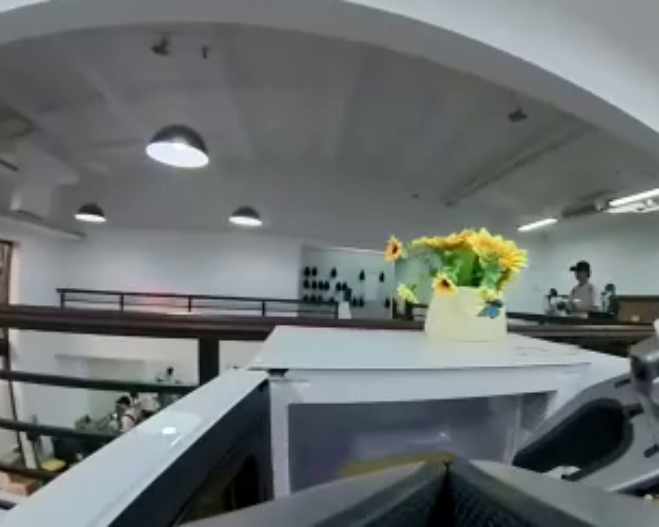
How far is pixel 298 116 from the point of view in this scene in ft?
13.730

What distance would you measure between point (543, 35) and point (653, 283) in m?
5.232

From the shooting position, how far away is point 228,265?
5.964 metres

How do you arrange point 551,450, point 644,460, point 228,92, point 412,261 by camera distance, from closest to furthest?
point 644,460
point 551,450
point 412,261
point 228,92

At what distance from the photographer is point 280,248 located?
606.1 cm

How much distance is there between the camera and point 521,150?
3.876 metres

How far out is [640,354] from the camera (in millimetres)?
133

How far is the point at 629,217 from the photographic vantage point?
4.064 metres

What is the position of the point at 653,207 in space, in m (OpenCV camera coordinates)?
(4.747, -1.064, 3.341)

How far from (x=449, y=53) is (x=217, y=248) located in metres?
5.337

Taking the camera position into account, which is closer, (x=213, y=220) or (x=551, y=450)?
(x=551, y=450)

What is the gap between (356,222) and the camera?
5916 millimetres

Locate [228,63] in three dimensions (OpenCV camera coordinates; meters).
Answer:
(-1.131, -2.019, 3.303)

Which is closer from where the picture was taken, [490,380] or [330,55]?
[490,380]

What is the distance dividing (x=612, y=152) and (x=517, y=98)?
1.658 m

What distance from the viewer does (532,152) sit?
377.4cm

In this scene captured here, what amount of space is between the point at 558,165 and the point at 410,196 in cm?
276.1

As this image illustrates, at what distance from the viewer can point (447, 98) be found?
10.934ft

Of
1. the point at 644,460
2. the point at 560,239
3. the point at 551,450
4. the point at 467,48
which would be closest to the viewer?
the point at 644,460

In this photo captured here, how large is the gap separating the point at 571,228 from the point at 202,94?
637.2cm

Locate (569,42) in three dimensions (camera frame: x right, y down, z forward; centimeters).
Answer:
(100.4, -110.1, 111.6)

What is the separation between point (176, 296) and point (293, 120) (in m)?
3.488

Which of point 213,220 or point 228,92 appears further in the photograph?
point 213,220
